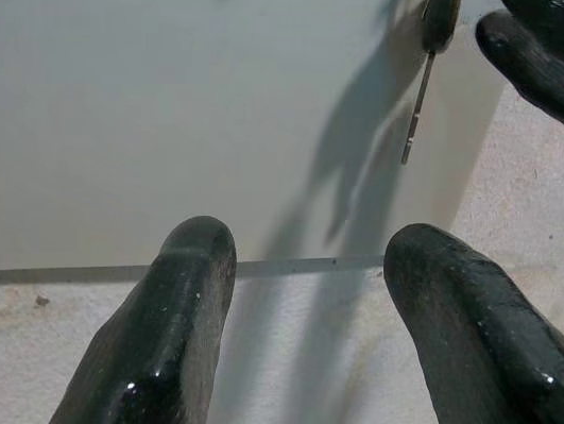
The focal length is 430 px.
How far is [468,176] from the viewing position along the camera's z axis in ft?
0.77

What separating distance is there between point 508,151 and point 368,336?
5.31 inches

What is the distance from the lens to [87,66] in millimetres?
144

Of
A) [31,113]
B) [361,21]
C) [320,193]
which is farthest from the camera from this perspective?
[320,193]

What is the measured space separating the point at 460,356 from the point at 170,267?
0.05 metres

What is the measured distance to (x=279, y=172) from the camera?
18.9cm

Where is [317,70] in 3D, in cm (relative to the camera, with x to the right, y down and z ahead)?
(1.4, -5.7, 17.3)

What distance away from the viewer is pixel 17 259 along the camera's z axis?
0.17 m

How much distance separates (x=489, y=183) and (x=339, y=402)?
16.9cm

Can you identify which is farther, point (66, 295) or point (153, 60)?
point (66, 295)

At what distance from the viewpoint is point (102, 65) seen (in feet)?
0.48

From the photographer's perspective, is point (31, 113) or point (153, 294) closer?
point (153, 294)

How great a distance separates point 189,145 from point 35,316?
9.8 cm

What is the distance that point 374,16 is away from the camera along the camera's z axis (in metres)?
0.17

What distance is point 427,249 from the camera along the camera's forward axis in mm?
87

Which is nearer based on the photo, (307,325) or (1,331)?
(1,331)

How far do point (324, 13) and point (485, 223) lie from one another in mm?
165

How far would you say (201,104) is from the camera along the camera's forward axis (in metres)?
0.16

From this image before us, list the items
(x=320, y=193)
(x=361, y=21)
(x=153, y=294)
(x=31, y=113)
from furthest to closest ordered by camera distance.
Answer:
(x=320, y=193) → (x=361, y=21) → (x=31, y=113) → (x=153, y=294)

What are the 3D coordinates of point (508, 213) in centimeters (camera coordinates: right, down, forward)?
(13.8, 0.1, 26.3)

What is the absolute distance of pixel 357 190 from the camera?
0.21 m

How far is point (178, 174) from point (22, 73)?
0.06 meters

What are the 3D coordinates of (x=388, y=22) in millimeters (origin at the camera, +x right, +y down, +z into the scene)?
(43, -77, 175)
